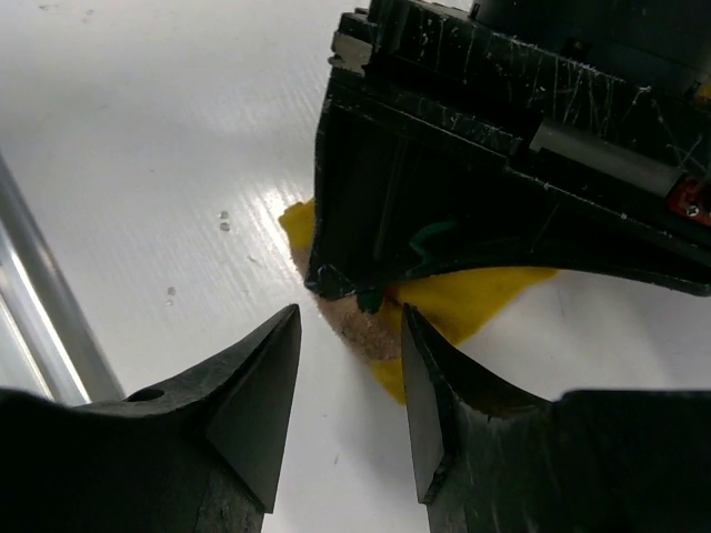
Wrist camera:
**Question:** Compute the norm of the vector from the spot at (500, 364) to the spot at (480, 147). Give it in cm.
**Answer:** They're about 10.8 cm apart.

**Question:** What is the Euclidean distance between the spot at (207, 152) and the spot at (594, 34)? Give it in cm.
**Answer:** I get 15.8 cm.

**Question:** The spot at (384, 370) — depth? Give it in cm.
**Answer:** Estimated at 17.9 cm.

**Question:** Is the spot at (480, 147) more distant from the camera than 5 cm? (yes/no)
**Answer:** Yes.

